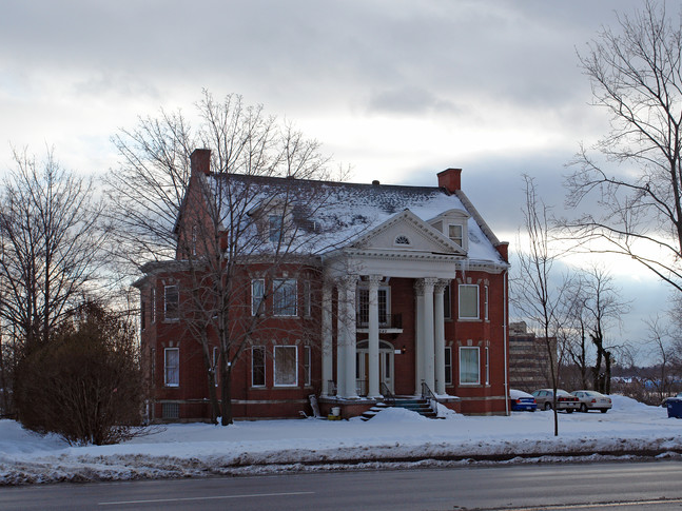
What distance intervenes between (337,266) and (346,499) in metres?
21.6

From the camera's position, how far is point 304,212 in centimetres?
2855

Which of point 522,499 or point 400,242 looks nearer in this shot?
point 522,499

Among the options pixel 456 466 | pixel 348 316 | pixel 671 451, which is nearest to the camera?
pixel 456 466

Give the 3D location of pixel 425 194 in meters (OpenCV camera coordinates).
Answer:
(4.34, -3.14, 41.00)

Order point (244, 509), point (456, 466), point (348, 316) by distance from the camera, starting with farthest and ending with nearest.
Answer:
point (348, 316)
point (456, 466)
point (244, 509)

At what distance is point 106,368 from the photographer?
797 inches

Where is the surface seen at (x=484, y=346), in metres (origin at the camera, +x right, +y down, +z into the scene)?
(6.81, 4.31, 37.90)

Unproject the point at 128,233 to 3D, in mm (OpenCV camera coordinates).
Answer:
(-7204, -749, 26989)

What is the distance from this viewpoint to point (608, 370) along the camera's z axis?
193 feet

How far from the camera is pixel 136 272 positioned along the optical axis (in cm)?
2768

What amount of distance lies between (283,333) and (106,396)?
47.0 ft

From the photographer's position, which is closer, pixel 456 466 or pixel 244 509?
pixel 244 509

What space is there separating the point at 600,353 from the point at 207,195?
42.4 meters

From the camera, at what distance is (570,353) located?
6580cm

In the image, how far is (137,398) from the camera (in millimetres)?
21129

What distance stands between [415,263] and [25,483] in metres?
21.9

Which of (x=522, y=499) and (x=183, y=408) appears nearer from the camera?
(x=522, y=499)

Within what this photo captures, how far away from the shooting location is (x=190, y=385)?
112 ft

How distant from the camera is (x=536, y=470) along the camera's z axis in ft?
54.9

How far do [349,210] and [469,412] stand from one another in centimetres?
1102

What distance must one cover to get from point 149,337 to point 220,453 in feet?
61.7

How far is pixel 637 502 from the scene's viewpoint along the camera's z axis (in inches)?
462
